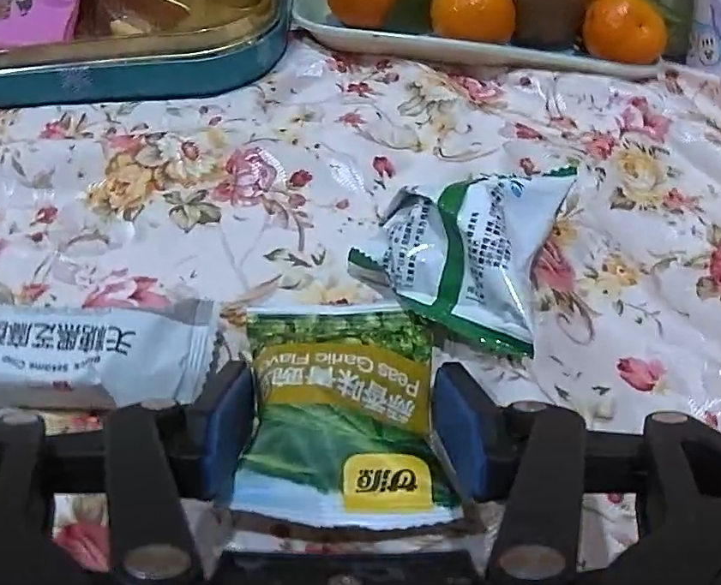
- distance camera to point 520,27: 28.6 cm
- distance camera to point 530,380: 16.9 cm
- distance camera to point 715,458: 7.7 cm
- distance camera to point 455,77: 28.1 cm
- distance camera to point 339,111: 26.1 cm
